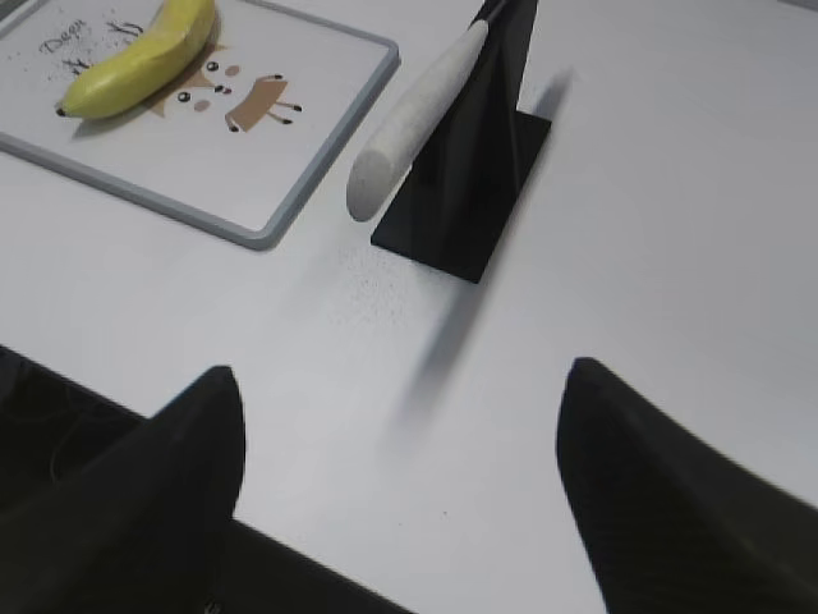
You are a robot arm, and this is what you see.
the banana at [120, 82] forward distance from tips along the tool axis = 0.377 metres.
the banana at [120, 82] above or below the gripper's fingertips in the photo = Above.
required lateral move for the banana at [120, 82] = Left.
